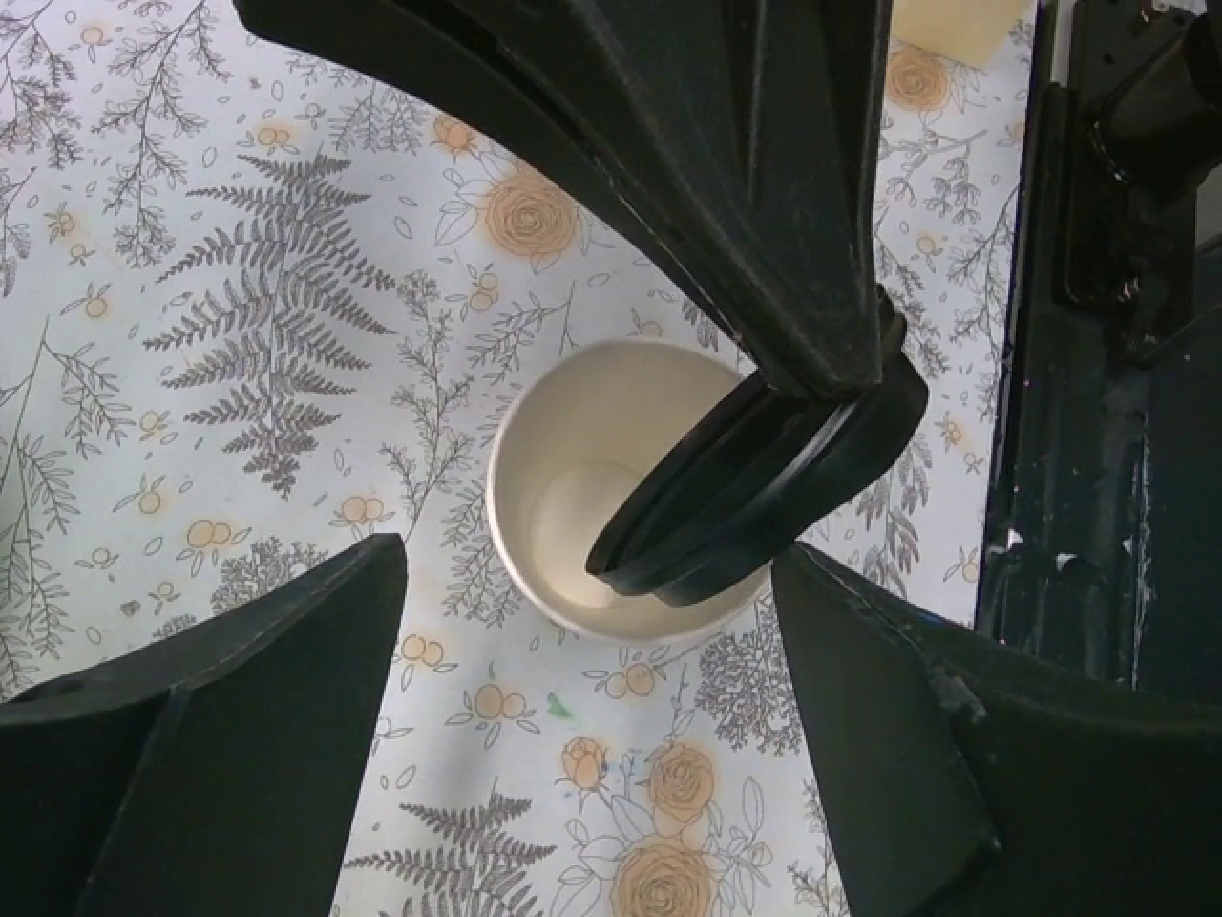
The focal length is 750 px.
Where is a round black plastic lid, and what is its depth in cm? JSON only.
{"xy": [770, 463], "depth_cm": 13.1}
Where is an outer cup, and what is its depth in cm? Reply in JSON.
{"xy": [613, 405], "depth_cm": 25.4}
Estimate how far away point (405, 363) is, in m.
0.32
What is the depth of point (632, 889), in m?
0.28
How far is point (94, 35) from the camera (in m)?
0.34
